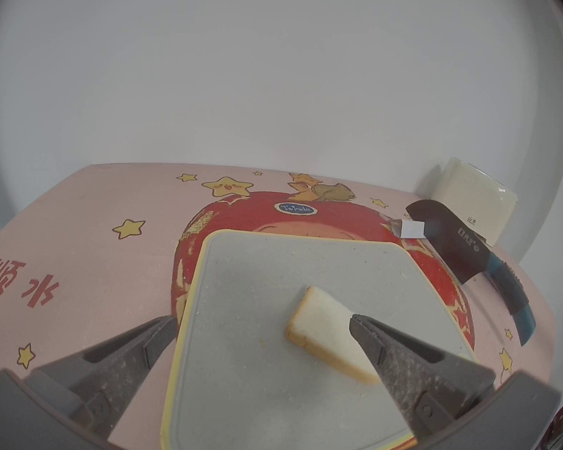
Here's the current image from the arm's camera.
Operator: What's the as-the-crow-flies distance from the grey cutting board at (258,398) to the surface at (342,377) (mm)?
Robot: The distance is about 42 millimeters.
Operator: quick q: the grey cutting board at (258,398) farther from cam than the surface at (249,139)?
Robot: nope
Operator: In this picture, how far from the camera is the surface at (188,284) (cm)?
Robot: I'd estimate 11.3 centimeters.
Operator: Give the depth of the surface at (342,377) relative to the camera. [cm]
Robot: I'd estimate 7.6 centimeters.
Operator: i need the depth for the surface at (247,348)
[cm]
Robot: The depth is 8.4 centimeters.
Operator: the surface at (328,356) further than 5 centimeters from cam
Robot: yep
